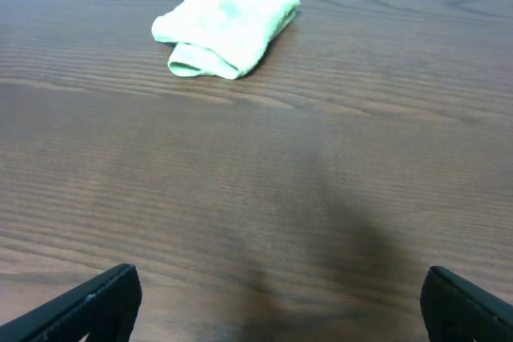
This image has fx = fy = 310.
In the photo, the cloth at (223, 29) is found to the left of the gripper.
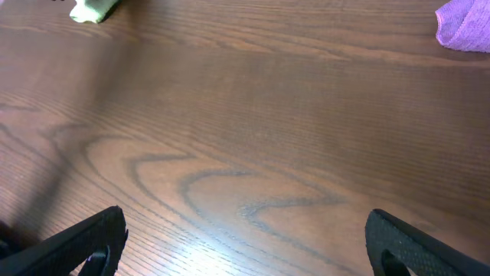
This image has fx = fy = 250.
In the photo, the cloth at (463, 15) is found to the right of the gripper.
